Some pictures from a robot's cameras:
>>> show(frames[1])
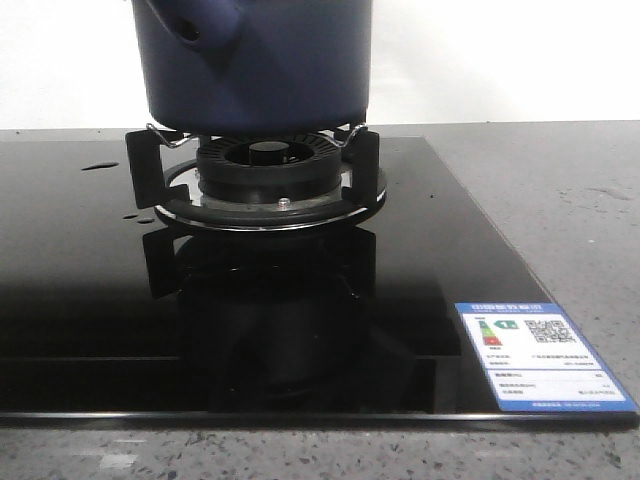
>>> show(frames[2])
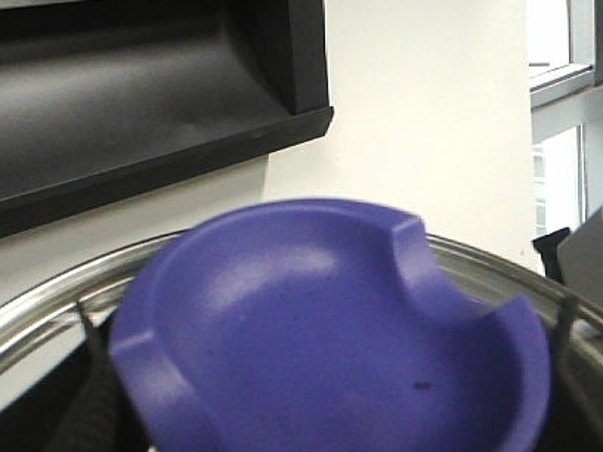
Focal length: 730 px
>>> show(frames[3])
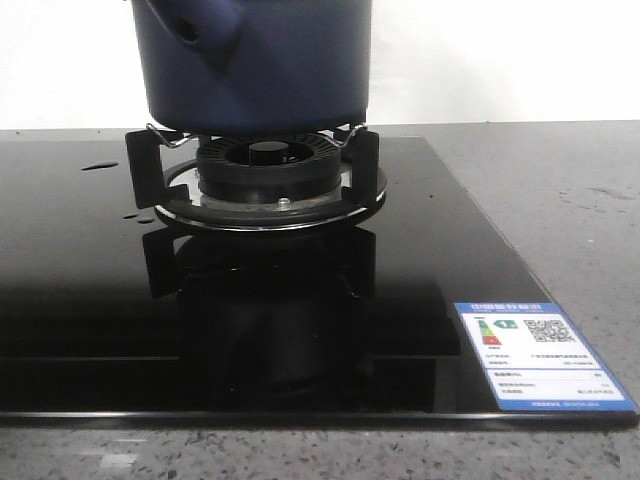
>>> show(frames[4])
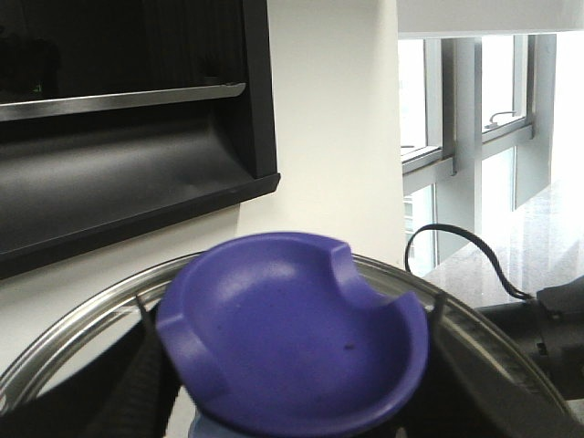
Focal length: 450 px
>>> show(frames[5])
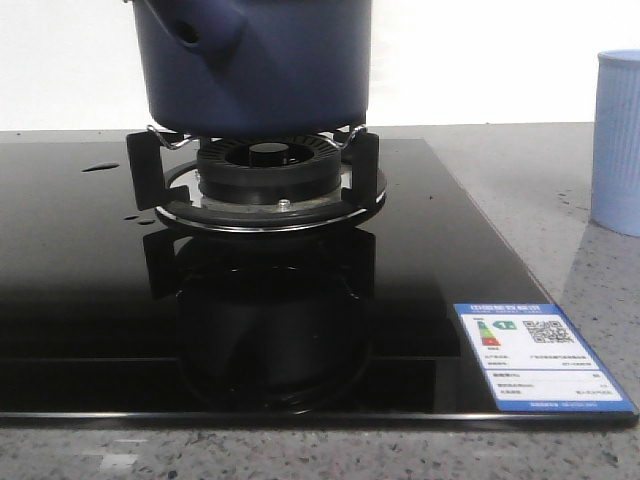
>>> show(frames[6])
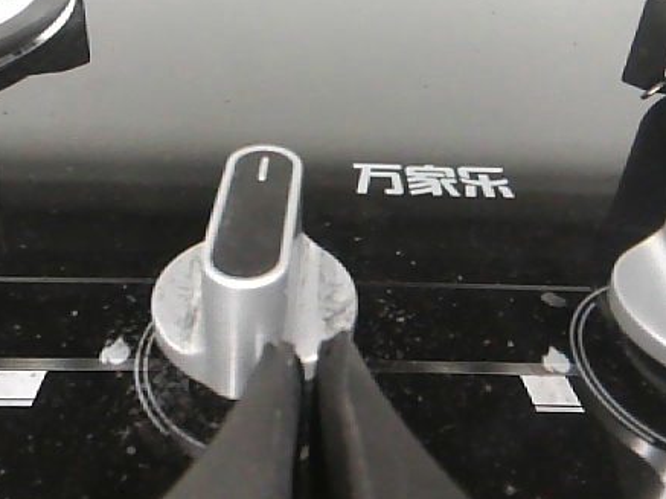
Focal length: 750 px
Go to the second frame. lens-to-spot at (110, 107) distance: 44 cm
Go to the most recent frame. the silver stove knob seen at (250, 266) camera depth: 13 cm
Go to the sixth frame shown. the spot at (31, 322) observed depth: 18 cm
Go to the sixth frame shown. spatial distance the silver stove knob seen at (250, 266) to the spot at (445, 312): 7 cm
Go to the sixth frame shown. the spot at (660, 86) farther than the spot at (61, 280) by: 10 cm
